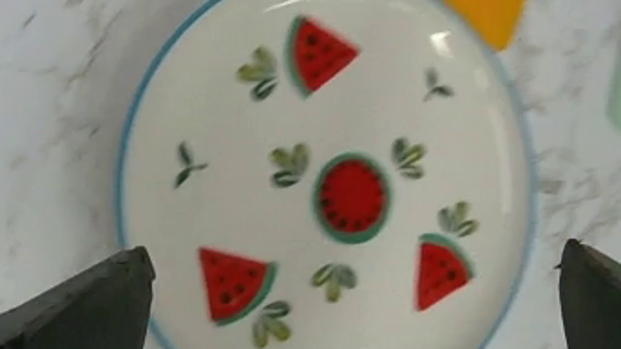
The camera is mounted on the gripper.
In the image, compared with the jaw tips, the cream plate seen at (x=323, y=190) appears higher.
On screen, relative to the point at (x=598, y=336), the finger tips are higher.
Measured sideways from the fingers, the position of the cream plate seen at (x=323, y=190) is 0.6 inches left.
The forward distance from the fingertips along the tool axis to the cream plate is 4.7 inches.
